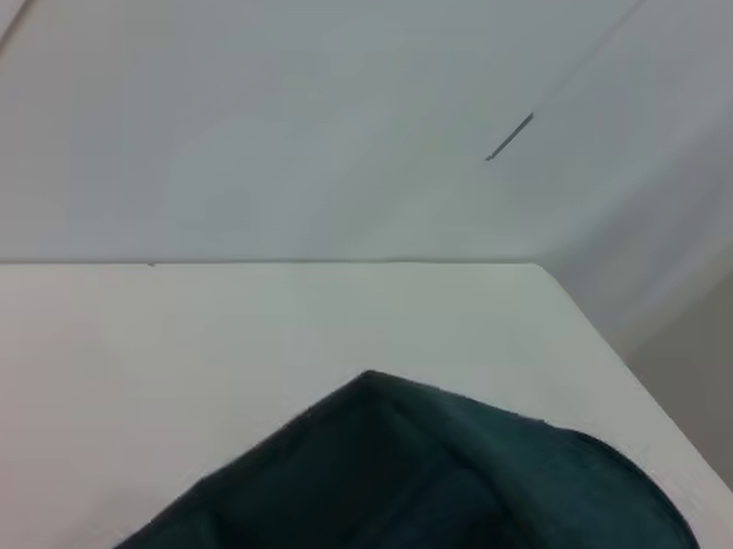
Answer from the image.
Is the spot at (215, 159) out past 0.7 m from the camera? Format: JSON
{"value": false}
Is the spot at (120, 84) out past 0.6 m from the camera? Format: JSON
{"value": false}
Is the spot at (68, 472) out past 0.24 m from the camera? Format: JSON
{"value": true}
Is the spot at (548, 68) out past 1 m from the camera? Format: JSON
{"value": false}
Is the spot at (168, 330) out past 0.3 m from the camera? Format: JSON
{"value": true}
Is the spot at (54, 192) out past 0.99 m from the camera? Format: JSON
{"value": false}
